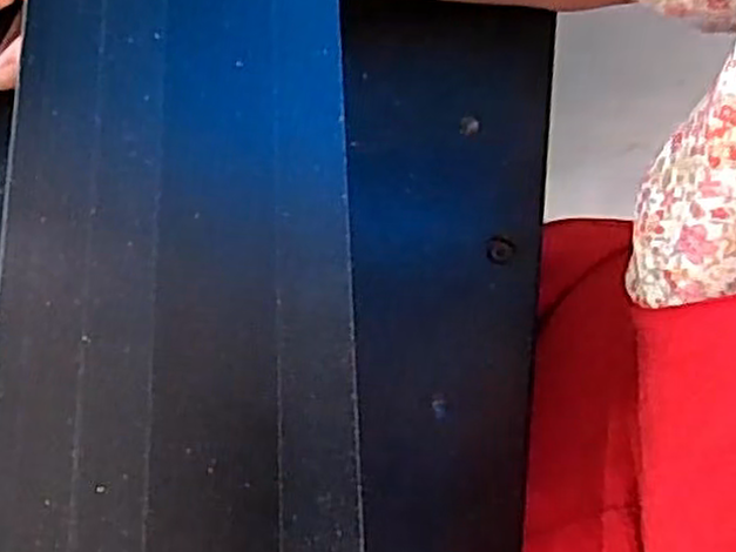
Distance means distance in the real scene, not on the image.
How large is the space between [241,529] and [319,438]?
28 millimetres

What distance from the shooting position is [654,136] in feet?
2.690

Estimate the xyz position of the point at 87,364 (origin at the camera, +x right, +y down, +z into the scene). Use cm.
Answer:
(-6.8, 2.2, 20.0)

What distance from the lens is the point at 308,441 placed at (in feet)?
0.661

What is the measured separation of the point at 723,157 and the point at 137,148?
17.8 cm

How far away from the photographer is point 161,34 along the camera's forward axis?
233 millimetres

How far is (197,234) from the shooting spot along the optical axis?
21.6cm

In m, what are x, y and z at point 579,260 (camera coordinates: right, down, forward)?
(0.118, -0.009, 0.500)

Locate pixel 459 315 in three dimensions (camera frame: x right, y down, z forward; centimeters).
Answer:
(3.8, 1.7, 36.9)

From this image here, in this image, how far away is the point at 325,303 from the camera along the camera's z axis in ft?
0.703

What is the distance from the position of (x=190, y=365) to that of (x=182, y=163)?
0.055 m

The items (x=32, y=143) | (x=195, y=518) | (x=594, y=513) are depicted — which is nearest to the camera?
(x=195, y=518)

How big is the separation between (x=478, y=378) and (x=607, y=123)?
501 millimetres

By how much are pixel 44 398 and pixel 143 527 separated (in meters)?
0.039

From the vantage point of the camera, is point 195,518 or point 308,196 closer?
point 195,518

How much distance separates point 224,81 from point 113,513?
0.384ft

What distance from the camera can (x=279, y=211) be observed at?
8.70 inches

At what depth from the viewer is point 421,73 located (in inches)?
15.76

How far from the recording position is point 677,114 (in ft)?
2.592

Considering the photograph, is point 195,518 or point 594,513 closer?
point 195,518

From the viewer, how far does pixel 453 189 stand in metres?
0.386

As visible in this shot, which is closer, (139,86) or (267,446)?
(267,446)

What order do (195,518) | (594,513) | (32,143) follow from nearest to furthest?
(195,518), (32,143), (594,513)
